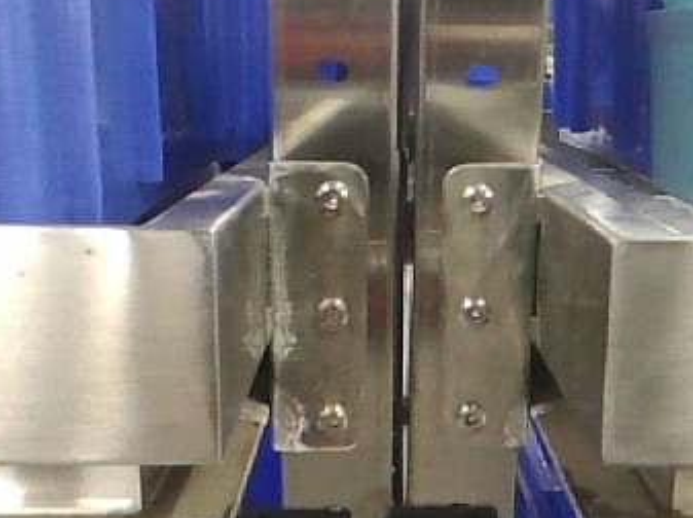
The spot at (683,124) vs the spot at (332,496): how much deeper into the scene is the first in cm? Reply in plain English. The additional distance from the camera to the spot at (683,124), beyond the spot at (332,496), is 8.9 cm.
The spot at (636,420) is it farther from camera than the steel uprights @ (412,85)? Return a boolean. false
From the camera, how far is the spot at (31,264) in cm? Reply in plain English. The camera depth at the spot at (31,264) is 28.4 cm.
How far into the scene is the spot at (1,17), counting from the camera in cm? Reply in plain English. As far as I can tell, the spot at (1,17) is 32.3 cm from the camera.
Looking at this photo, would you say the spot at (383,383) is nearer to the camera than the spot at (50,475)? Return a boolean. false
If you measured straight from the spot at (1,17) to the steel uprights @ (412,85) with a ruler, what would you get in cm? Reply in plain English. The 3D distance between the spot at (1,17) and the steel uprights @ (412,85) comes to 14.7 cm.
